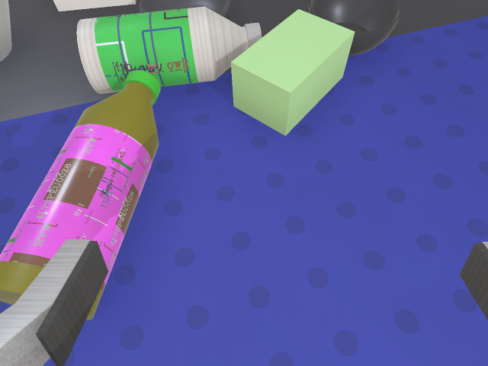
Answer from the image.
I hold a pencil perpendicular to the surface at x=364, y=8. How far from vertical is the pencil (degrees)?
64°
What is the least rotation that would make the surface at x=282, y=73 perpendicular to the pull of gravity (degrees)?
0°
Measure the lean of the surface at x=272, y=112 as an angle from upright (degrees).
0°
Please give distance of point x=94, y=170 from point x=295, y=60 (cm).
18.0 cm
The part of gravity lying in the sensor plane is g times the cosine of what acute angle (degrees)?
57°
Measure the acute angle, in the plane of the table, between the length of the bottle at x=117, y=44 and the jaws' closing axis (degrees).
10°
